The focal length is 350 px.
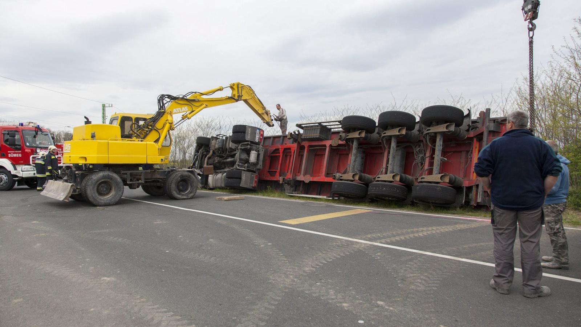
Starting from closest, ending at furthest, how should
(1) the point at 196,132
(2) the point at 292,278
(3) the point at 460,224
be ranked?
(2) the point at 292,278
(3) the point at 460,224
(1) the point at 196,132

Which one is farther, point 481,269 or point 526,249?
point 481,269

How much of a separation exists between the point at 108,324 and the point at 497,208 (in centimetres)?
377

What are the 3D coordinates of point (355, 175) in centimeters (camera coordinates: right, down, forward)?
(175, 33, 931)

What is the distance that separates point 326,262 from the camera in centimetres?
427

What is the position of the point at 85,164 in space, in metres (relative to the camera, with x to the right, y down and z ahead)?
(-5.52, 0.02, 9.30)

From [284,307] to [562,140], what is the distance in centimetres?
1188

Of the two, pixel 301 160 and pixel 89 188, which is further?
pixel 301 160

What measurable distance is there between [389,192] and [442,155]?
2035mm

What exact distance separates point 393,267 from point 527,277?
4.31 ft

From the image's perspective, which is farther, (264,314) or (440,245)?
(440,245)

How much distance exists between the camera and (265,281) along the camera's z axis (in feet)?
12.1

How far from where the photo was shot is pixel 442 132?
321 inches

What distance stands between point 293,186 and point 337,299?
334 inches

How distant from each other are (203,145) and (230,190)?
90.4 inches

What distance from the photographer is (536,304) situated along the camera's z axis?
122 inches

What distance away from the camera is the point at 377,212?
813 centimetres

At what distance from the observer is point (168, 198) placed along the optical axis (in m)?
11.2

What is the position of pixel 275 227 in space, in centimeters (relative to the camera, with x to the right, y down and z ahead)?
(-28, 117, 635)

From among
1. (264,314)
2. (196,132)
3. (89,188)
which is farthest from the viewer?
(196,132)

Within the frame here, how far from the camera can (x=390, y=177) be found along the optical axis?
867 cm

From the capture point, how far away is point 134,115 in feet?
36.7

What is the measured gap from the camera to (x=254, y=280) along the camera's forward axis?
3.71 meters
